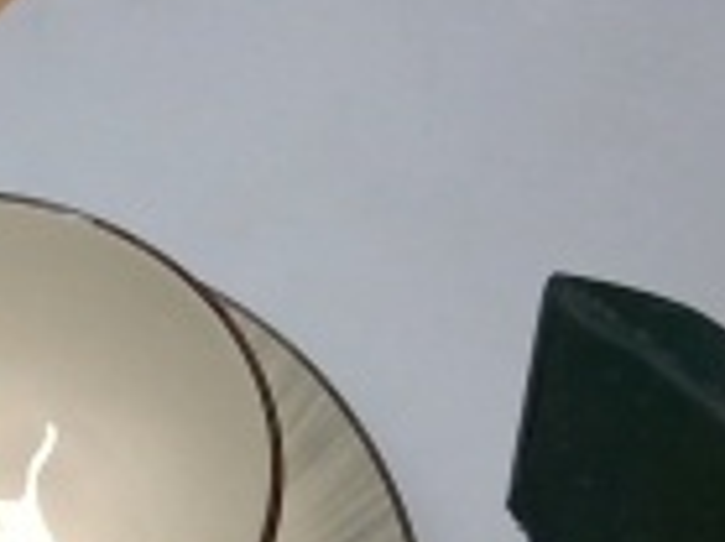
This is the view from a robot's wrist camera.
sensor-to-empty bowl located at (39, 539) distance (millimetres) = 228
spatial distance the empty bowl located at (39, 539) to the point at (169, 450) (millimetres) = 34
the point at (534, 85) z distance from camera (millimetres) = 373
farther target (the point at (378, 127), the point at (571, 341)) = point at (378, 127)
